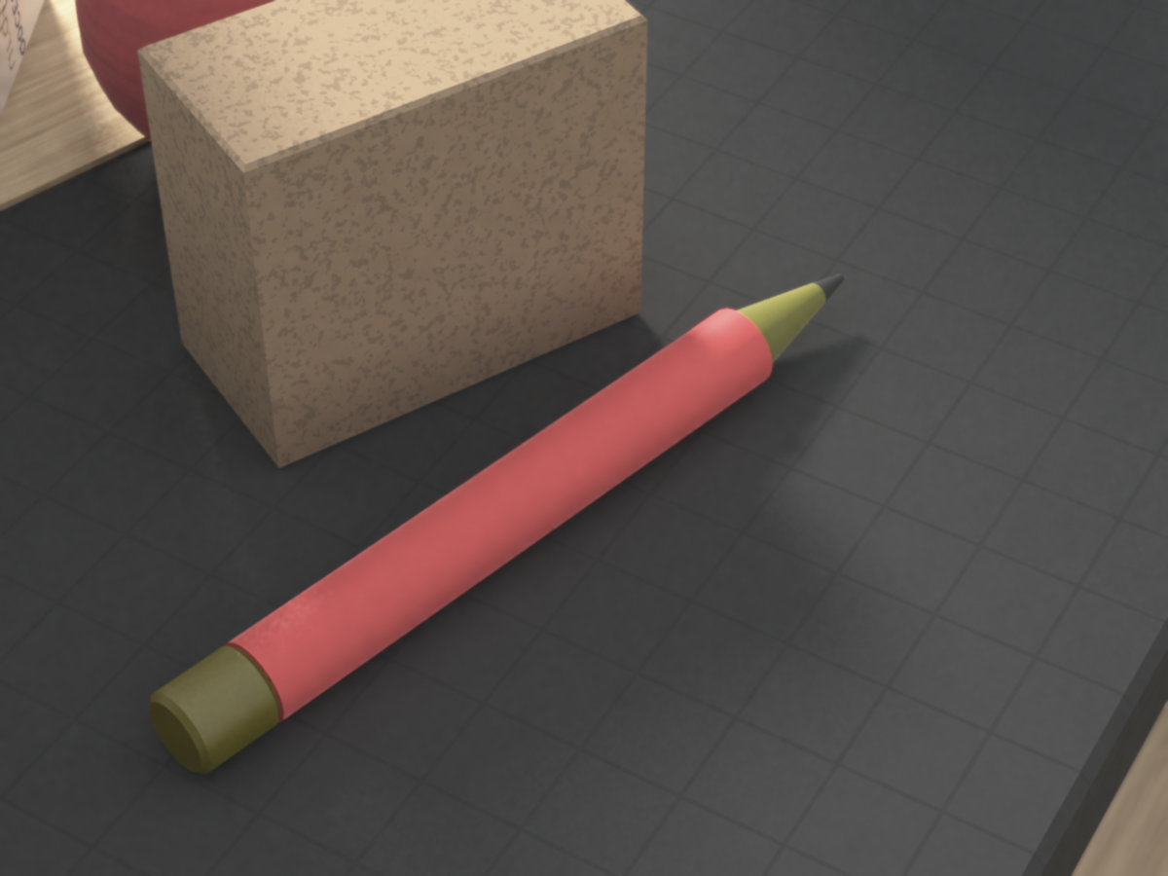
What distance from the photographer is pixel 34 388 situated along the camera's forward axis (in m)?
0.422

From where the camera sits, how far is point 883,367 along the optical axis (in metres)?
0.427

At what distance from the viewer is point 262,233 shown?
1.227 feet

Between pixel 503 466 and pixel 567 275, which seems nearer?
pixel 503 466

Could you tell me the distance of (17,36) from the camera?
0.481 m

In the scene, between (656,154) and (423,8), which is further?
(656,154)

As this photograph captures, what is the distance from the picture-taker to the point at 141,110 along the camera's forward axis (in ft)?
1.430

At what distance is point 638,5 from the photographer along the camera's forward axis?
502mm

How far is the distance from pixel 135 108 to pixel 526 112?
0.084 meters

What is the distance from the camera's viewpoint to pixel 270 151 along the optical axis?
36.7cm

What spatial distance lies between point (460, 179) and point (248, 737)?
9.4 centimetres

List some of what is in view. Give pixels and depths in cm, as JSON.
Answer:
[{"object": "marker", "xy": [471, 531], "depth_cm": 38.2}]

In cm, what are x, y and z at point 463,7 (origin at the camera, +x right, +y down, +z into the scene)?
(-1.9, -6.8, 39.3)

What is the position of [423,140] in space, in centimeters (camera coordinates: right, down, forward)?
(-2.4, -4.5, 38.1)

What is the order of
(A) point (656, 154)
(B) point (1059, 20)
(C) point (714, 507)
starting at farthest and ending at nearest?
(B) point (1059, 20), (A) point (656, 154), (C) point (714, 507)

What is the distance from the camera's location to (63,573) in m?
0.393

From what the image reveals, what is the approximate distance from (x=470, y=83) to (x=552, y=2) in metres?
0.024

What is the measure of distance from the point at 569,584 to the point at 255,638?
53mm
